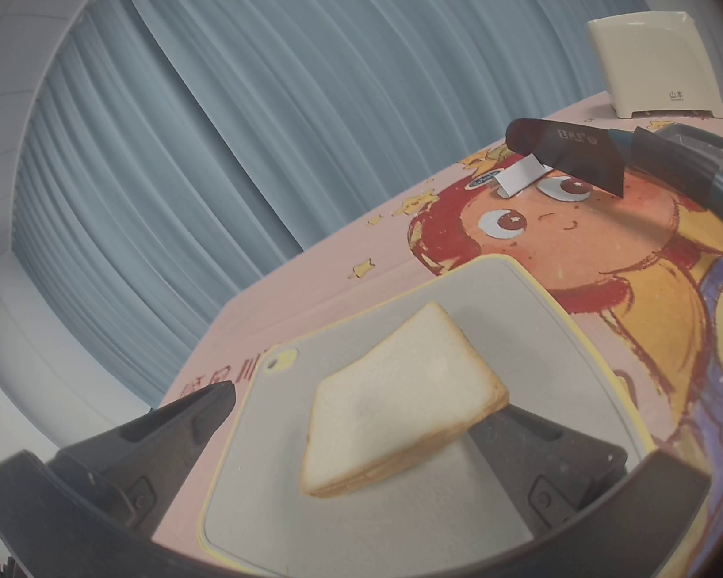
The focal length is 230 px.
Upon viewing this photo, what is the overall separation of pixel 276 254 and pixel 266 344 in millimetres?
822

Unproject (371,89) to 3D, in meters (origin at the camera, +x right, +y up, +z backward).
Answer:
(0.052, 0.749, -0.688)

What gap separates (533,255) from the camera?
0.483 feet

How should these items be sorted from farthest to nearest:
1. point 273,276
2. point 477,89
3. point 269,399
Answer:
1. point 477,89
2. point 273,276
3. point 269,399

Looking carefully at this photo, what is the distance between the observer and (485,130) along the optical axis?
30.76 inches

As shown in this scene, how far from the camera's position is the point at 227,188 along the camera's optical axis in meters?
0.83

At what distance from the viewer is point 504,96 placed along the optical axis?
0.71 metres

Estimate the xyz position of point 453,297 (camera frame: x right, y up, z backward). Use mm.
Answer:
(67, -6, -161)

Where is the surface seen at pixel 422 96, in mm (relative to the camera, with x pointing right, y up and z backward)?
(251, 736, -705)

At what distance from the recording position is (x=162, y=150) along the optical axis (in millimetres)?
702

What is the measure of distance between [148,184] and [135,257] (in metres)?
0.51

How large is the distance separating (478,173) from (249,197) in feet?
2.91

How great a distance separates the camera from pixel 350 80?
670 millimetres

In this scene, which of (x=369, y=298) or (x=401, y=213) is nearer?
(x=369, y=298)

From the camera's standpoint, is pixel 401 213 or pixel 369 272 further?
pixel 401 213

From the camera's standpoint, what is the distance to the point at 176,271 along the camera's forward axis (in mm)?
1083

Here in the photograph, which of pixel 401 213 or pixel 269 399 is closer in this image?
pixel 269 399

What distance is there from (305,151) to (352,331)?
874 mm

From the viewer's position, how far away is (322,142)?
0.83 metres

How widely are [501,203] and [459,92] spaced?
891 millimetres

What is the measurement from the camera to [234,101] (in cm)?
67.8

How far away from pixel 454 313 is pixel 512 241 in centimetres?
8.6

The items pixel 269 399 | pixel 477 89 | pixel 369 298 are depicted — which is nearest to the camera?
pixel 269 399
